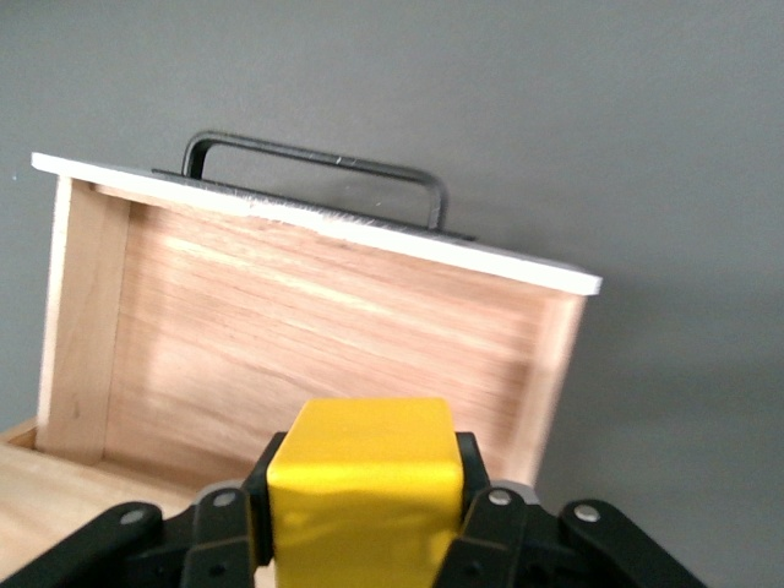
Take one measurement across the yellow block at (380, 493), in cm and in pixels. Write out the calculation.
Actual size ≈ 4.5 cm
Opposite edges: (270, 493), (461, 493)
Size in the image = 461 - 270 = 191 px
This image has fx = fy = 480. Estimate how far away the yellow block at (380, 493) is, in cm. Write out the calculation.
Depth = focal length * actual size / size in the image = 480 * 4.5 / 191 = 11.3 cm
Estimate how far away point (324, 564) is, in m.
0.113
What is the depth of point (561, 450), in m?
0.416
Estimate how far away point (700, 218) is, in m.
0.358
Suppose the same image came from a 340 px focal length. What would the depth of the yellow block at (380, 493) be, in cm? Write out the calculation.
Depth = focal length * actual size / size in the image = 340 * 4.5 / 191 = 8.0 cm
